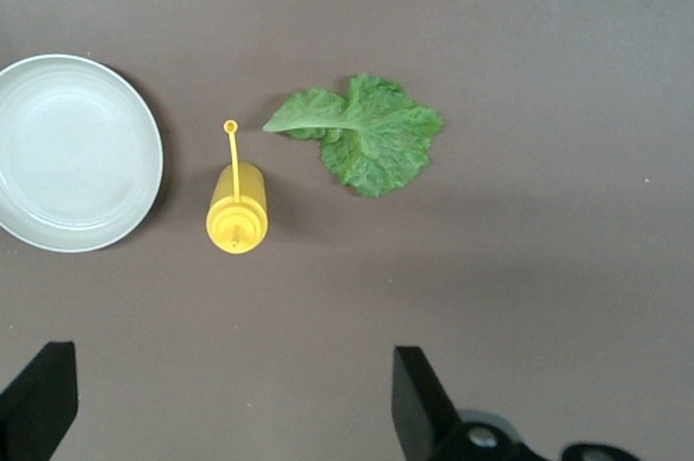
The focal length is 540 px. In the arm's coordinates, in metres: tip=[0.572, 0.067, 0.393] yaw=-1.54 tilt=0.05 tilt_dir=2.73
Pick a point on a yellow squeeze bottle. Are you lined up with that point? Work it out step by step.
Yellow squeeze bottle: at (238, 215)
Spot straight below the gripper: (268, 159)
Offset right in the picture: about -0.020 m
Offset up in the picture: about -0.019 m
Picture right, in the arm's axes = (cos(yaw), sin(yaw)) = (cos(-1.54), sin(-1.54)) = (0.031, -1.000)
Picture up, in the arm's axes = (-sin(yaw), cos(yaw)) = (1.000, 0.031)
Move = offset right * picture right + offset up * picture up = -0.020 * (0.031, -1.000) + (-0.019) * (1.000, 0.031) = (-0.020, 0.019) m
New position = tip + move = (0.572, 0.067) + (-0.020, 0.019) = (0.552, 0.086) m
Distance to move = sqrt((-0.020)^2 + 0.019^2) = 0.028 m
Lined up (within 0.02 m)? 0.028 >= 0.02, so no
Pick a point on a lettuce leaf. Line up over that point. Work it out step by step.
Lettuce leaf: at (372, 132)
Spot straight below the gripper: (268, 159)
Offset right in the picture: about 0.103 m
Offset up in the picture: about 0.029 m
Picture right, in the arm's axes = (cos(yaw), sin(yaw)) = (cos(-1.54), sin(-1.54)) = (0.031, -1.000)
Picture up, in the arm's axes = (-sin(yaw), cos(yaw)) = (1.000, 0.031)
Move = offset right * picture right + offset up * picture up = 0.103 * (0.031, -1.000) + 0.029 * (1.000, 0.031) = (0.032, -0.102) m
New position = tip + move = (0.572, 0.067) + (0.032, -0.102) = (0.604, -0.035) m
Distance to move = sqrt(0.032^2 + (-0.102)^2) = 0.107 m
Lined up before the move (within 0.02 m)? 0.107 >= 0.02, so no
